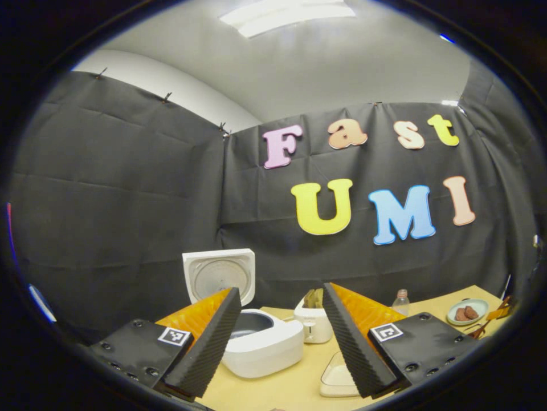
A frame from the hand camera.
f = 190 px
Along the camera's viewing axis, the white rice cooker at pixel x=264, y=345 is 28.5 cm out.
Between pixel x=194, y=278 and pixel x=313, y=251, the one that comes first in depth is pixel x=194, y=278.
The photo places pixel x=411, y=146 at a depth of 78.4 cm.
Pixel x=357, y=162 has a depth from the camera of 93.6 cm.
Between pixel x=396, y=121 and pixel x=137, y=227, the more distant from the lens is pixel x=396, y=121.
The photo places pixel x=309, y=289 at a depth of 91.3 cm.
